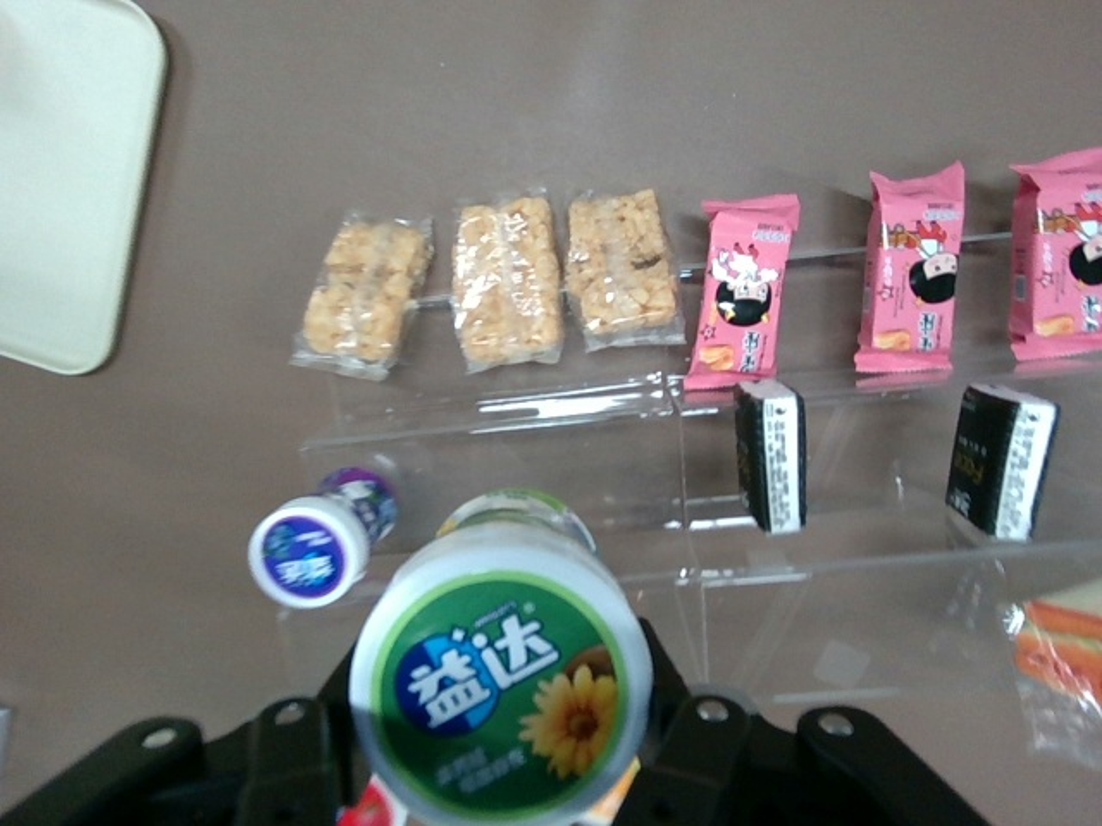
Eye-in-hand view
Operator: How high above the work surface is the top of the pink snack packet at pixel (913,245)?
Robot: It reaches 6.8 cm.
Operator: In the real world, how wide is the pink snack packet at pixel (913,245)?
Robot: Close to 5.1 cm.
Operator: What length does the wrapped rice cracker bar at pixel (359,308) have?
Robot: It's about 11.1 cm long.
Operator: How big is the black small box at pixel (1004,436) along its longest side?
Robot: 7.5 cm.
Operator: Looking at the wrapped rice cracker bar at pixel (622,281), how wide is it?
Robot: 6.8 cm wide.
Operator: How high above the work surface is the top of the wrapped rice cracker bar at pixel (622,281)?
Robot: It reaches 5.9 cm.
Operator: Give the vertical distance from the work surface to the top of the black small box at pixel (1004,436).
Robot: It reaches 14.3 cm.
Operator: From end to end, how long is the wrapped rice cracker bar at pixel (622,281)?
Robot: Roughly 10.0 cm at its longest.
